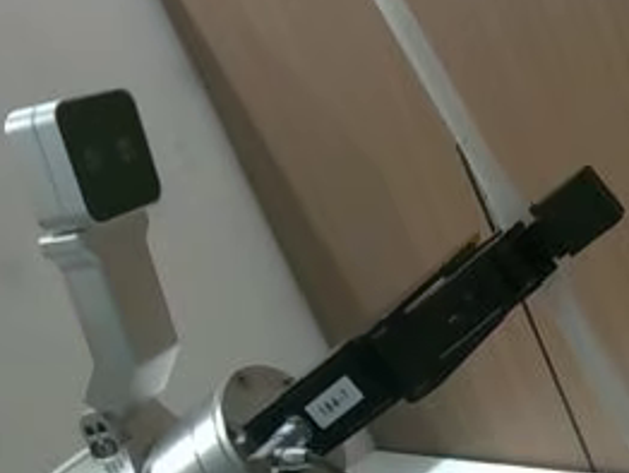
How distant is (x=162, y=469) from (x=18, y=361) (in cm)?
56.0

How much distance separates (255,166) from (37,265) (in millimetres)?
233

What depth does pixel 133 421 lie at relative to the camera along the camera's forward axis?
36.4cm

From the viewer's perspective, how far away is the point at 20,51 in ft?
2.953

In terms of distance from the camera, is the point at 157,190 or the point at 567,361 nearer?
the point at 157,190

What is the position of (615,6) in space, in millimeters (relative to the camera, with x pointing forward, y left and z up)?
(539, -172, 132)

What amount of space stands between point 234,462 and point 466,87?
0.419m

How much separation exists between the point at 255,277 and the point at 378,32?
0.341m

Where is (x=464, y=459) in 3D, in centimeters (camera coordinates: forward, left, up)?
(88.7, -14.4, -21.5)

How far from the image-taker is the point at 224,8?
903mm

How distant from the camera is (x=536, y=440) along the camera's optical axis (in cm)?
77.7

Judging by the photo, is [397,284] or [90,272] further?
[397,284]

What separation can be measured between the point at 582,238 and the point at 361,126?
0.541 meters

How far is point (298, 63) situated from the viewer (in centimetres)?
83.9

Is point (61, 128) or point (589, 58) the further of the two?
point (589, 58)

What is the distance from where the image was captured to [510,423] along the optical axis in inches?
31.58

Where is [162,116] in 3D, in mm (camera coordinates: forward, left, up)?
(958, 142, 112)

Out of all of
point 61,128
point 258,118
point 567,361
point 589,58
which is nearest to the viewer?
point 61,128

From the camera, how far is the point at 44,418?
2.858 feet

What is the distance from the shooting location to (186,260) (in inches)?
37.56

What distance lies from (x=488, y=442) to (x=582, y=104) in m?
0.372

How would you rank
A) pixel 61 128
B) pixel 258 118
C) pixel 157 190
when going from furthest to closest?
pixel 258 118 → pixel 157 190 → pixel 61 128

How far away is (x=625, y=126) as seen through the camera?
56.5 centimetres
